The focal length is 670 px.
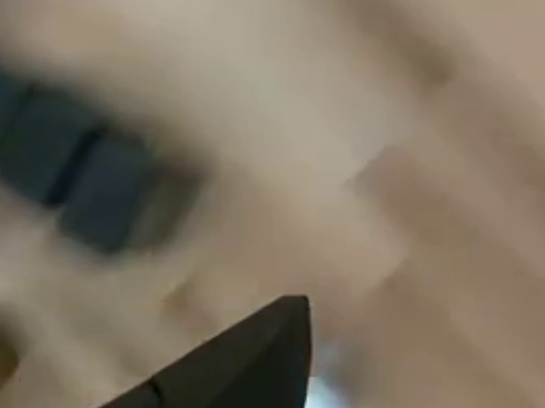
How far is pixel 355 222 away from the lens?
38.0 centimetres

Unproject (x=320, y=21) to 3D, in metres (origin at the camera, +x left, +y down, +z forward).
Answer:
(-0.028, -0.102, 0.382)

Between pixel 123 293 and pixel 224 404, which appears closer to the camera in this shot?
pixel 224 404

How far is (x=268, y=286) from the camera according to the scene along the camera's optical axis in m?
0.389

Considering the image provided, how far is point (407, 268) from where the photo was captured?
1.232ft

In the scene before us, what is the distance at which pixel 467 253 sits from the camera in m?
0.369

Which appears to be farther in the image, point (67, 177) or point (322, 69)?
point (322, 69)

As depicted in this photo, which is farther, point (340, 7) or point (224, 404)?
point (340, 7)

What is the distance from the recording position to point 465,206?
36.9 centimetres

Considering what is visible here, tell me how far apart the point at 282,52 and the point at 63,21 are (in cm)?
12.2

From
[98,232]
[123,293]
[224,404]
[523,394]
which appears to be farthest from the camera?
[123,293]

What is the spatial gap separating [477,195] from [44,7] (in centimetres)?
26.3

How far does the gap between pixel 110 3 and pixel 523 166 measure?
0.812ft

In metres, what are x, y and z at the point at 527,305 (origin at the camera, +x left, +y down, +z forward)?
(-0.144, 0.058, 0.364)

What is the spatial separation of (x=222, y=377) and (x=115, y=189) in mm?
246

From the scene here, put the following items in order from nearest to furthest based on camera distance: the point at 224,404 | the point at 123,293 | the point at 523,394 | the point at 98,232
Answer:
the point at 224,404
the point at 98,232
the point at 523,394
the point at 123,293

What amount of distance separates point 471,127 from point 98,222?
199 mm

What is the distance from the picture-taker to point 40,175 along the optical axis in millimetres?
322

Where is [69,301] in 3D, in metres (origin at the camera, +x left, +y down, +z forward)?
(0.111, 0.055, 0.408)

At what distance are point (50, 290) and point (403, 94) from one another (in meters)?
0.227

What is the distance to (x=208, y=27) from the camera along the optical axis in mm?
393

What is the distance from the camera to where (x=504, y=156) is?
36.5 cm

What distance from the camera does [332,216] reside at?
15.05 inches
